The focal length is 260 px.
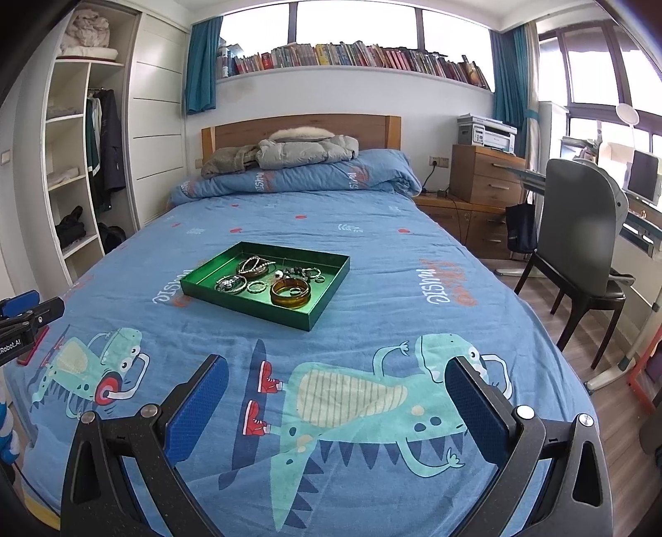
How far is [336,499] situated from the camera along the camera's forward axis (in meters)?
0.184

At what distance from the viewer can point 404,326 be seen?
0.395 meters

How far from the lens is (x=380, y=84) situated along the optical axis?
1496 millimetres

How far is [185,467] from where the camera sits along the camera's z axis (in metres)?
0.189

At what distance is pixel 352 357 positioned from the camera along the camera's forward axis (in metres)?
0.343

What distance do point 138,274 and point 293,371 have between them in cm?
56.6

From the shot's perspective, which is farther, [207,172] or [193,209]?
[207,172]

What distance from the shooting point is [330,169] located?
1.379 meters

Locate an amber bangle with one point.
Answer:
(291, 292)

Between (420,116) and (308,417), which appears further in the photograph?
(420,116)

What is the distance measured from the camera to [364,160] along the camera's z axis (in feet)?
4.674

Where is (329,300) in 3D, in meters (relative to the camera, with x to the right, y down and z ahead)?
(-0.014, 0.033, 0.455)

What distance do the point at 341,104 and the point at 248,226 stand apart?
140.3 centimetres

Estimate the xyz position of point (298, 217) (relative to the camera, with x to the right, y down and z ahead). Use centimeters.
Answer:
(-14.4, -24.1, 93.1)

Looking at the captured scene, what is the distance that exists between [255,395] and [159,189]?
6.247ft

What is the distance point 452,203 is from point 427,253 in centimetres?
117.2

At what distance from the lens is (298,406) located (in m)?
0.278

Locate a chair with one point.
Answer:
(579,248)

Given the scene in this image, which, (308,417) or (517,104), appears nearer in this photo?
(308,417)
